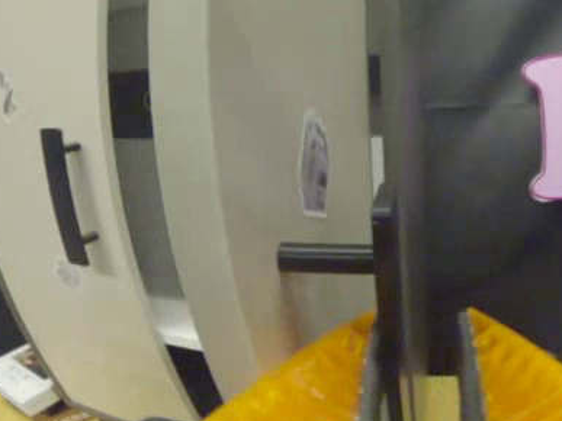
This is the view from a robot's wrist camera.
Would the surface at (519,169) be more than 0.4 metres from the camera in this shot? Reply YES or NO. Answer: YES
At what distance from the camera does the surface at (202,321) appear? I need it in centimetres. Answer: 12.4 centimetres
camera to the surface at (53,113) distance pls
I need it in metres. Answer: 0.425 metres
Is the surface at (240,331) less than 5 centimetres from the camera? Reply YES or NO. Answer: NO
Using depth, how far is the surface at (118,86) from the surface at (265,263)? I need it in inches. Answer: 28.8 inches
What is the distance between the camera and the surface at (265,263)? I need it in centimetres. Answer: 13.5 centimetres
